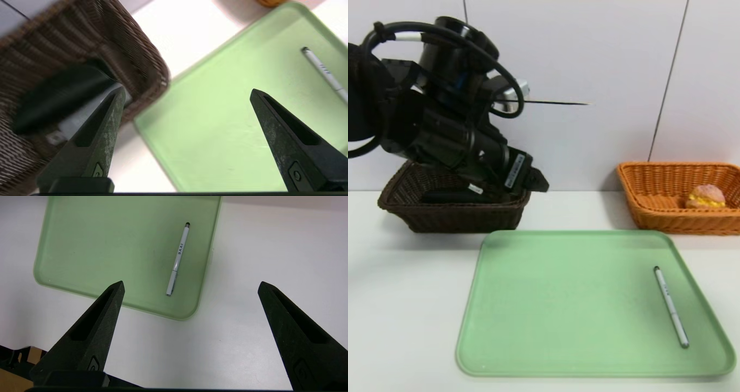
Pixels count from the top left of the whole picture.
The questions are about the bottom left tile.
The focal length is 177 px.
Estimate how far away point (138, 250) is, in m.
0.35
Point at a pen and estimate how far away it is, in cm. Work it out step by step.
Location: (178, 259)
Edges: (168, 296), (188, 223)
Apparent size = sqrt((188 - 168)**2 + (296 - 223)**2) = 76 px
Actual size ~ 13.9 cm
Distance from the camera = focal length * actual size / apparent size = 177 * 13.9 / 76 = 32.4 cm
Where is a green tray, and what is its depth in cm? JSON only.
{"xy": [108, 245], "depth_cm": 36.6}
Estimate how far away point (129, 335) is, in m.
0.35
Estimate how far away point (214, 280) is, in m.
0.31
